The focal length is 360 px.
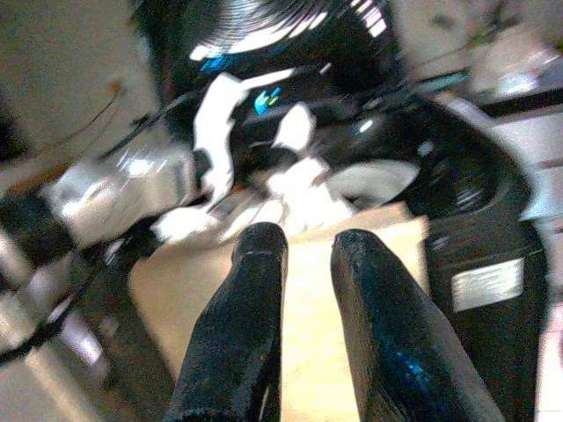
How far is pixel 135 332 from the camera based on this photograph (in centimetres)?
38.7

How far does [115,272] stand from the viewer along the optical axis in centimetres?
36.3

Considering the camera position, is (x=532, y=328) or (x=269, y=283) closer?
(x=269, y=283)

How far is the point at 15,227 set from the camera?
23.5 cm

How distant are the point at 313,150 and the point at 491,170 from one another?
170mm

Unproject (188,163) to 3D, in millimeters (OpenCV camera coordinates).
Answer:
(-81, -38, 311)

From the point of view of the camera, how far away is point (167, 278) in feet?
1.077

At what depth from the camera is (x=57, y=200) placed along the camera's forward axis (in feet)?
0.825

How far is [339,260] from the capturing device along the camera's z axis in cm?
8.9

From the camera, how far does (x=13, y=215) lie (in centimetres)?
23.7

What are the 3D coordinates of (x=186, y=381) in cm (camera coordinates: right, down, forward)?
(-1.5, 2.7, 5.6)

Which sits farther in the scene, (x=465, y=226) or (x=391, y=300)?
(x=465, y=226)

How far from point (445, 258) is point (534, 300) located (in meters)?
0.082

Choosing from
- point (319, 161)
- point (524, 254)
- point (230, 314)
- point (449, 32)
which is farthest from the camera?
point (449, 32)

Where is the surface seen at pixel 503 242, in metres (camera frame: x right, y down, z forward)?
(0.174, 0.027, 0.277)

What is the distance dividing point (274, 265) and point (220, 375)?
0.029 meters

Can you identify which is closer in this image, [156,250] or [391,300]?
[391,300]

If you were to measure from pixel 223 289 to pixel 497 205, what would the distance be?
268 mm

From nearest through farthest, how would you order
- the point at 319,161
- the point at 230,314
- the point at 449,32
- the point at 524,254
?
1. the point at 230,314
2. the point at 524,254
3. the point at 319,161
4. the point at 449,32

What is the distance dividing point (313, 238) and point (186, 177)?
0.123 metres

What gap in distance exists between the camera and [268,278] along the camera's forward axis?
0.073 metres

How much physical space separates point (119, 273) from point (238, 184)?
155 millimetres

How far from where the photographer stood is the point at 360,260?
7.8cm
